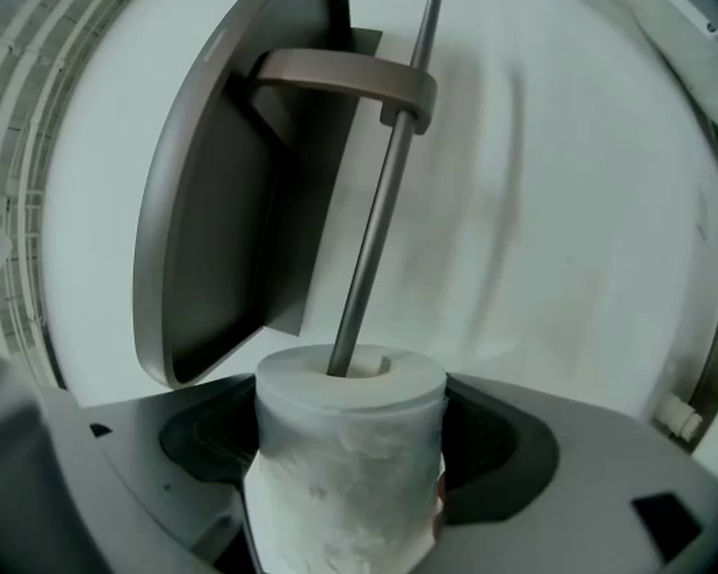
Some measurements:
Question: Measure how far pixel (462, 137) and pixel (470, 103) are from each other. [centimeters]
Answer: 3.6 centimeters.

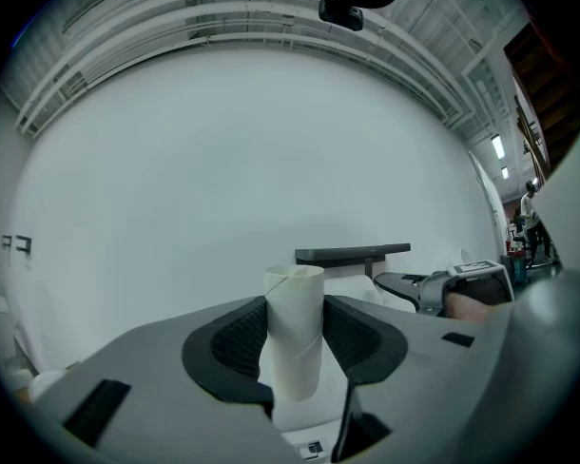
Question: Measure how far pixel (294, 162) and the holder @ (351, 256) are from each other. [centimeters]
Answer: 29.5 centimeters.

